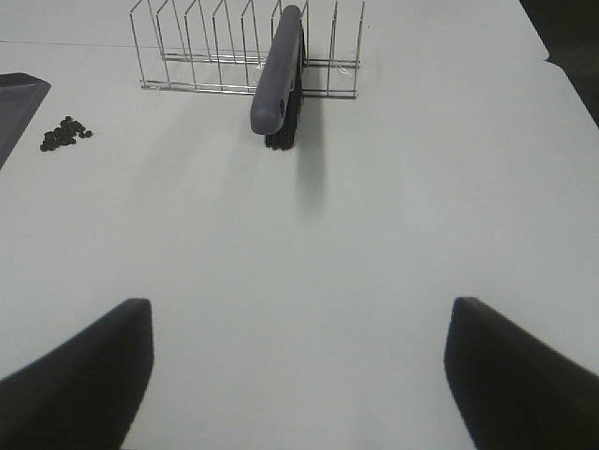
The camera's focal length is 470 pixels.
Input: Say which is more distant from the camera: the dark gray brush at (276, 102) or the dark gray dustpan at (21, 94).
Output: The dark gray dustpan
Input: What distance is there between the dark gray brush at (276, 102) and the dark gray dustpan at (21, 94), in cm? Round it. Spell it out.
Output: Forty-four centimetres
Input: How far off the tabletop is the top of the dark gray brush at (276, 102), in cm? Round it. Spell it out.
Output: Thirteen centimetres
